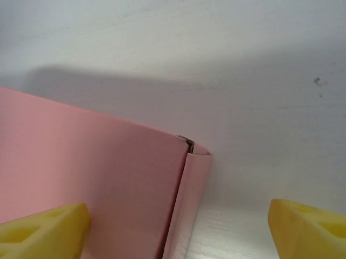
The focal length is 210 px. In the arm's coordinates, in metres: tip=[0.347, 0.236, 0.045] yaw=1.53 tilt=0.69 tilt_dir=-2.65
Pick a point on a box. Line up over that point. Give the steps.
Box: pixel (92, 178)
Spot straight below the gripper: (176, 209)
Gap right in the image ≈ -0.037 m
Gap up in the image ≈ 0.014 m
Image right, in the arm's axes = (cos(yaw), sin(yaw)) = (cos(1.53), sin(1.53)) = (0.041, 0.999)
Image up, in the arm's axes = (-sin(yaw), cos(yaw)) = (-0.999, 0.041)
Move = gap right · image right + gap up · image up = -0.037 · (0.041, 0.999) + 0.014 · (-0.999, 0.041) = (-0.016, -0.036) m
New position = tip + move = (0.347, 0.236) + (-0.016, -0.036) = (0.331, 0.200) m
Length of the move = √((-0.016)² + (-0.036)²) = 0.039 m
Already lined up (within 0.02 m)? 0.039 ≥ 0.02, so no
